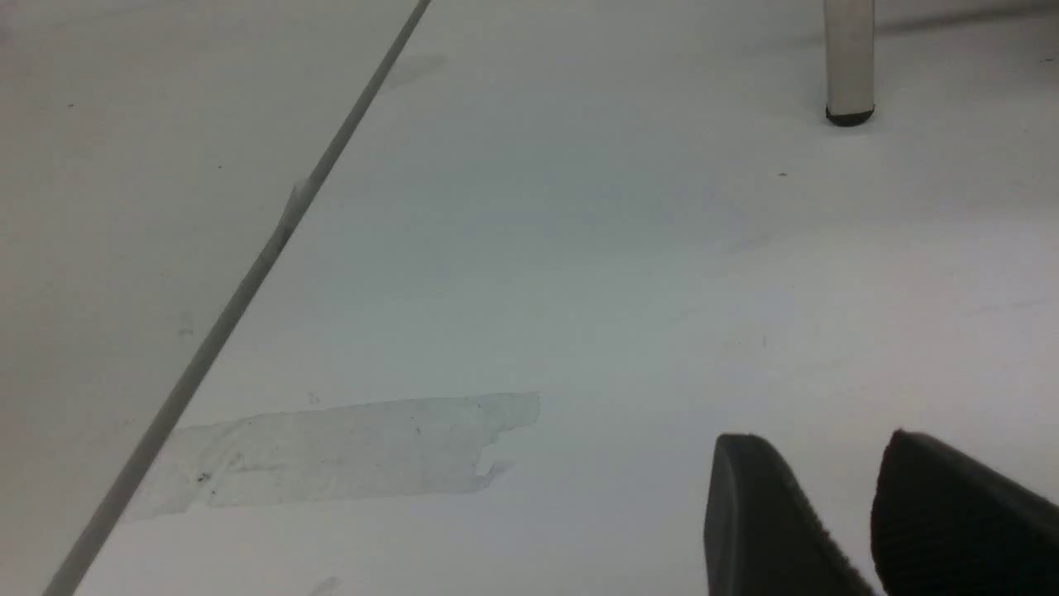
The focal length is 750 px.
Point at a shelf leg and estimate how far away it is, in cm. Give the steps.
Position in the image: (849, 57)
Opposite edges: (826, 63), (874, 63)
Size in the image = 874 - 826 = 48 px
Physical size: about 2.2 cm
Distance = focal length * physical size / size in the image = 750 * 2.2 / 48 = 34.4 cm
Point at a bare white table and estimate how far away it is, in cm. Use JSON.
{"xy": [580, 290], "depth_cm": 34.7}
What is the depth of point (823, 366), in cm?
28.1
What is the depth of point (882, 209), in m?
0.33
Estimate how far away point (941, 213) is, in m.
0.32
